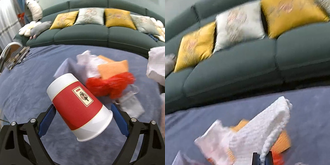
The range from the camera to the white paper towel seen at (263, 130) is thirteen centimetres.
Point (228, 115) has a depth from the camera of fifty-two centimetres.
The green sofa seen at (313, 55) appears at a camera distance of eighty-two centimetres.
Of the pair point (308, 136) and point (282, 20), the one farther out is point (282, 20).
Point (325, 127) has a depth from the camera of thirty-three centimetres.
